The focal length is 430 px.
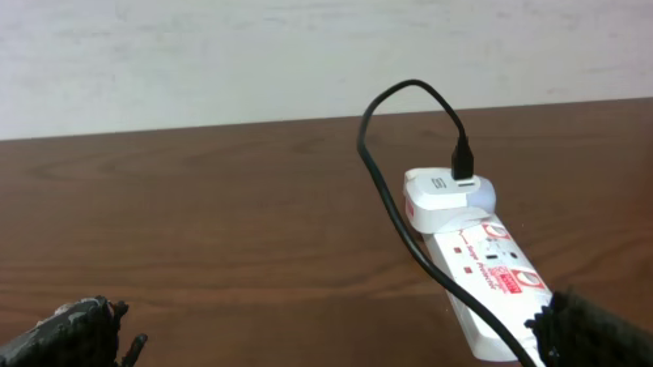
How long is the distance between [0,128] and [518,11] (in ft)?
2.420

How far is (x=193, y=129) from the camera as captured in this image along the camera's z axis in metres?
0.599

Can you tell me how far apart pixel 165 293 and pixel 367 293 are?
0.158 metres

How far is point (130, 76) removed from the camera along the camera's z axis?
56.7 cm

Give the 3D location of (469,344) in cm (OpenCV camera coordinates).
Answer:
(9.3, 10.5, 27.8)

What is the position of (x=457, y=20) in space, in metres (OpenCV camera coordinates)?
(0.175, -0.219, 0.568)

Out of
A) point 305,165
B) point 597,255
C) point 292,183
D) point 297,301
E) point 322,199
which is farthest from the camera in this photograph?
point 305,165

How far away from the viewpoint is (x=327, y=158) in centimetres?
50.7

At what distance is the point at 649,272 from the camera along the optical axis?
328mm

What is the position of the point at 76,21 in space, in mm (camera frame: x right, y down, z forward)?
(-316, -205, 527)

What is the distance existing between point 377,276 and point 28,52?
0.534 metres

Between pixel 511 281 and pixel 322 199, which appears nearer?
pixel 511 281

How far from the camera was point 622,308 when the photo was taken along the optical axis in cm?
29.9

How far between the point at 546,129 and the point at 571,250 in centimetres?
24.3

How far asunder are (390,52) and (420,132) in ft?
0.405

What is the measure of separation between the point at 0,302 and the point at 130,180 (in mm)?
185

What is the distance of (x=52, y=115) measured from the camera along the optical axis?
586 mm

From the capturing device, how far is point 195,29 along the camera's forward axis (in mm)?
544

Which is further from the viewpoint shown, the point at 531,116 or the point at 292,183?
the point at 531,116

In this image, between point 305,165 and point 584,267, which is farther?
point 305,165

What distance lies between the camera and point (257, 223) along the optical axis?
1.324 ft

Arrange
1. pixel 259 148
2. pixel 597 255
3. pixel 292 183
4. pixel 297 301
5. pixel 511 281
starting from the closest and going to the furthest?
pixel 511 281 → pixel 297 301 → pixel 597 255 → pixel 292 183 → pixel 259 148

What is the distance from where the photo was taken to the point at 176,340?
0.293m
